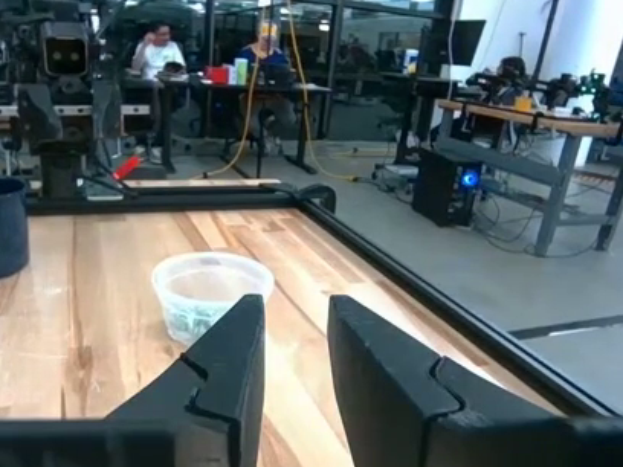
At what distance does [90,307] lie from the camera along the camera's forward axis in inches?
17.80

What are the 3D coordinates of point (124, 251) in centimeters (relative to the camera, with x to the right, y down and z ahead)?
(-22.5, 2.1, 58.0)

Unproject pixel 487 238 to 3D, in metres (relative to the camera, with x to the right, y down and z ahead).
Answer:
(1.094, 0.033, 3.265)

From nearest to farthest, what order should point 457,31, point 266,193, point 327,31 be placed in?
point 266,193, point 457,31, point 327,31

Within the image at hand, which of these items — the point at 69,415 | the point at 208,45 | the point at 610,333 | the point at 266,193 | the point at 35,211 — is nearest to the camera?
the point at 69,415

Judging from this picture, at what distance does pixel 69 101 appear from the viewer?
0.500 m

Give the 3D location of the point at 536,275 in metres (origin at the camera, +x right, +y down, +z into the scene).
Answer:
(1.197, 0.225, 2.812)

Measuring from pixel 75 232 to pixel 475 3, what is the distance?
4352 mm

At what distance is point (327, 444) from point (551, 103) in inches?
123.88

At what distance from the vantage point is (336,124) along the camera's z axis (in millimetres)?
4708

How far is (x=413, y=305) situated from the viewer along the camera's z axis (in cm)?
54.5

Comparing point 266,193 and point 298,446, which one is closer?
point 298,446

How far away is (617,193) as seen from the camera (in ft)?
11.004

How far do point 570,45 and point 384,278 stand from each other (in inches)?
168.75

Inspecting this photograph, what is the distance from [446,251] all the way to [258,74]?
5.883 ft

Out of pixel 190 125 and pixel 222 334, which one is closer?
pixel 222 334

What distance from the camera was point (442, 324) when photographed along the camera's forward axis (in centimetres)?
51.3

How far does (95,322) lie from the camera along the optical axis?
429mm

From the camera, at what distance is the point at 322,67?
4.478 meters

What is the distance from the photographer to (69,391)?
0.344 metres

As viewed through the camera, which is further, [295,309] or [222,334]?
[295,309]

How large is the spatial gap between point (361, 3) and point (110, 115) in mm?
4381

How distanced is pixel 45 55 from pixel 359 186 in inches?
142.60
